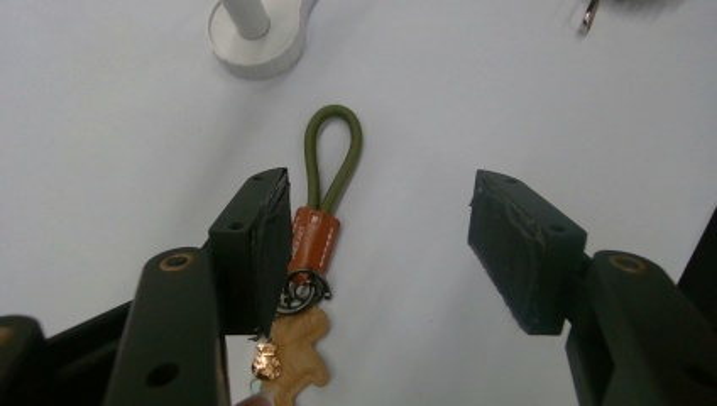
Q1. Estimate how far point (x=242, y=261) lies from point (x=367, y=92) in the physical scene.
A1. About 16.9cm

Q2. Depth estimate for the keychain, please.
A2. About 19.9cm

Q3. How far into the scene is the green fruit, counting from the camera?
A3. Not found

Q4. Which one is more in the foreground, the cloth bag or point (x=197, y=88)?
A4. Can't see any cloth bag

